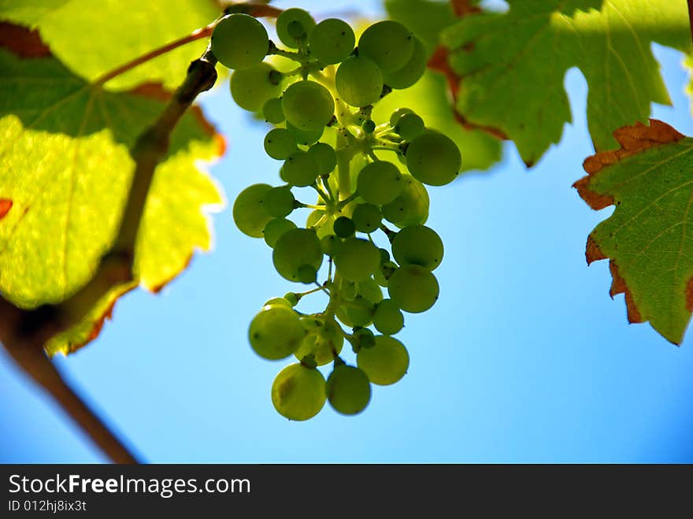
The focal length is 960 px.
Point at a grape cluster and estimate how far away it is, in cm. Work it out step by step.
Location: (343, 204)
Edges: (324, 21), (353, 412)
Span in pixels = sqrt((353 - 324)^2 + (412 - 21)^2) = 392 px
Actual span ≈ 10.4 cm
Distance from the camera = focal length * actual span / span in pixels = 960 * 10.4 / 392 = 25.5 cm
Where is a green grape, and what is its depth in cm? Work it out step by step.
Location: (239, 42)
Edges: (213, 31), (266, 52)
Span in pixels = sqrt((266 - 213)^2 + (52 - 31)^2) = 57 px
Actual span ≈ 1.5 cm
Distance from the camera = focal length * actual span / span in pixels = 960 * 1.5 / 57 = 25.3 cm
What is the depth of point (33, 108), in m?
0.324
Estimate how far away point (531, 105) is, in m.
0.342
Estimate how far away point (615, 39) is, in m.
0.332
